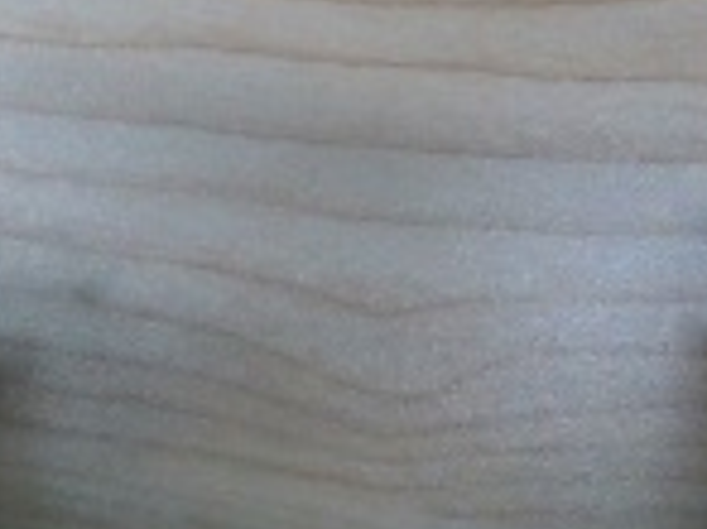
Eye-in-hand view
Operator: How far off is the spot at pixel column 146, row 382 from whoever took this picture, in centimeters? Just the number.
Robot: 13.9
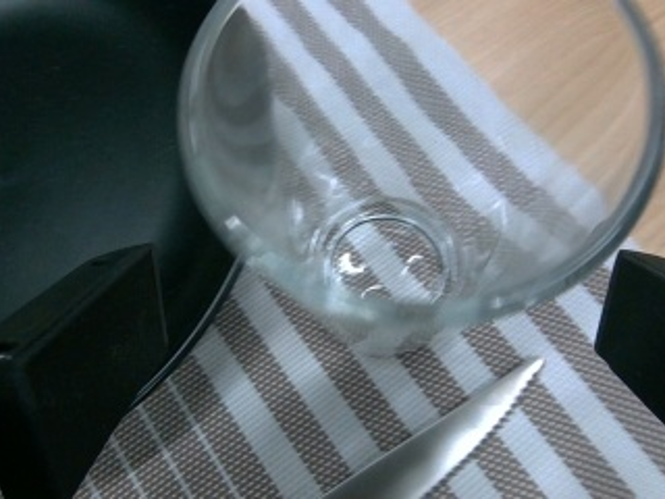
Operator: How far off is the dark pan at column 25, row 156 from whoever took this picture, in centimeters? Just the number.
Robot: 17.9
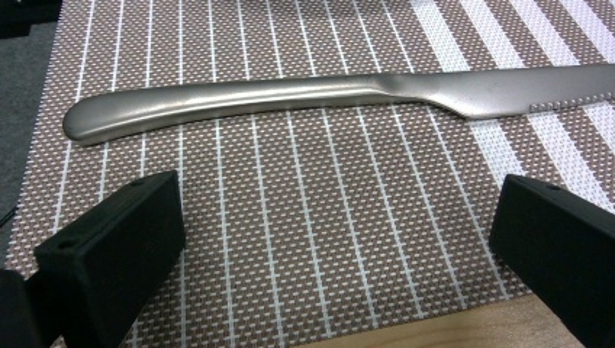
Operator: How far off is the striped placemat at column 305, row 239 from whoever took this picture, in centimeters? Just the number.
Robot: 9.5
